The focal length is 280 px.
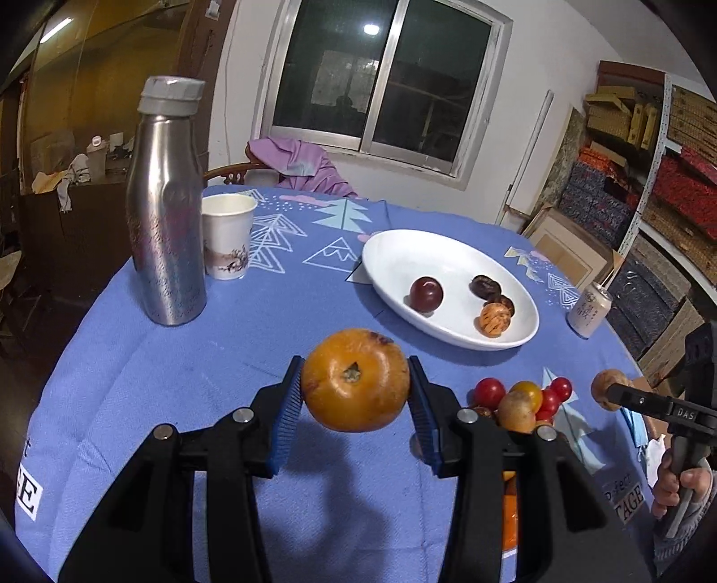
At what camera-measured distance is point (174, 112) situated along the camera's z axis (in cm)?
13.0

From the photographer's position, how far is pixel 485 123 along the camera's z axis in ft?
3.815

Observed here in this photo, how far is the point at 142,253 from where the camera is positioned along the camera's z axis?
0.571ft

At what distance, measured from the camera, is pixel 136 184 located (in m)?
0.144

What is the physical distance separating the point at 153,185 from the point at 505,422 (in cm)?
32.4

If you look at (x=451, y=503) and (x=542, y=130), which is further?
(x=542, y=130)

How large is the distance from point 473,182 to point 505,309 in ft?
4.385

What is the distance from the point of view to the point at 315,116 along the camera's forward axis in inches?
48.60

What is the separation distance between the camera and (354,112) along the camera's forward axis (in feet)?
4.032

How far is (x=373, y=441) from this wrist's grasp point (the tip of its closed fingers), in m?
0.095

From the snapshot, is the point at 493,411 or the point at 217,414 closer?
the point at 217,414

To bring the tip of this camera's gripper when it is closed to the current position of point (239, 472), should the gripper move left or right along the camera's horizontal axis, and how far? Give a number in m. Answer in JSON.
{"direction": "left", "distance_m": 0.028}

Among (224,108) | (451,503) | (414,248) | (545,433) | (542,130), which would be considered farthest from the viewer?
(542,130)

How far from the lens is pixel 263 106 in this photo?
111.5 centimetres

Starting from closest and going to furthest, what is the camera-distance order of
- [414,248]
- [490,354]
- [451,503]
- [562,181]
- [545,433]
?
[545,433]
[451,503]
[490,354]
[414,248]
[562,181]

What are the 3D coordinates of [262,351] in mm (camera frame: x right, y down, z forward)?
(-82, 49, 233)

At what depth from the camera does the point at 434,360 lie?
0.267 m

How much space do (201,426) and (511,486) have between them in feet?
0.702

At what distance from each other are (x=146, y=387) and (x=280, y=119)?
1483mm

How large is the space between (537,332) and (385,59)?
4.670ft

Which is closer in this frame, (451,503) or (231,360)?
(451,503)

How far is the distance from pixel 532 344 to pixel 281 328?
328 mm

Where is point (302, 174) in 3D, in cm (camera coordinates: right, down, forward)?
(-20.0, -46.7, 98.4)

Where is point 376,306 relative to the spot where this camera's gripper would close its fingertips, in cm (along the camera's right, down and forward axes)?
(2.6, -2.2, 18.6)

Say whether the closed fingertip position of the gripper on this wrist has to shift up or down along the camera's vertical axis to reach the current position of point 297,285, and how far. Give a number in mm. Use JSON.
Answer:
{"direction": "up", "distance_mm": 47}

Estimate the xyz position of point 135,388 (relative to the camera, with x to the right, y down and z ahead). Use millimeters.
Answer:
(-175, 74, 160)

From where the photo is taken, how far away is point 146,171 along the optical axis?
143 mm
